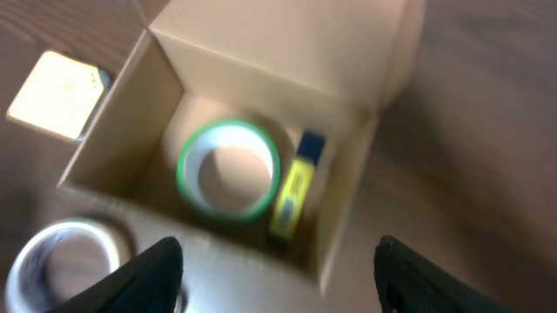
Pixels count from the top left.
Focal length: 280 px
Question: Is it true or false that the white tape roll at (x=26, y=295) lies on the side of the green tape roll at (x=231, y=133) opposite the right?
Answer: true

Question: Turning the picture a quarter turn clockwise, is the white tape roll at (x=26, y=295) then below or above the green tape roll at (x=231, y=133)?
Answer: above

